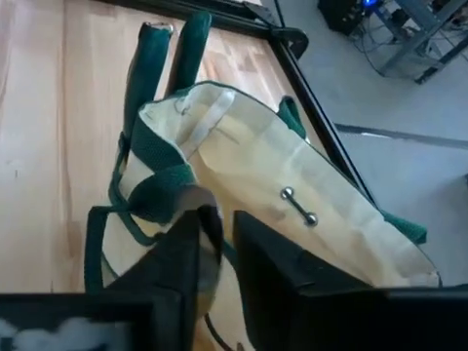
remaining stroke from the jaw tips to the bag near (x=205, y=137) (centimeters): 13
